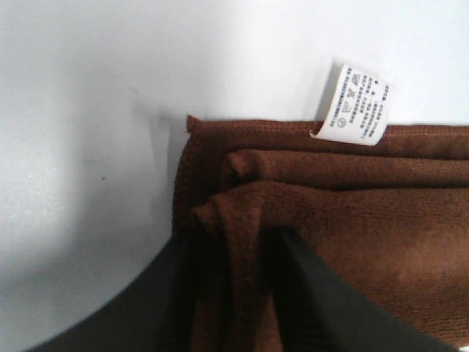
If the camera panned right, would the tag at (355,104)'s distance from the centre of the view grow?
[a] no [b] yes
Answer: [a] no
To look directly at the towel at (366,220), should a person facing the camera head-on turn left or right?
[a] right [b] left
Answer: [b] left
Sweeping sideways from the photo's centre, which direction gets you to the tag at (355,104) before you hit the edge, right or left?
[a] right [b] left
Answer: [a] right
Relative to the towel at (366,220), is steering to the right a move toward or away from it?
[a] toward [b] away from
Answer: [a] toward
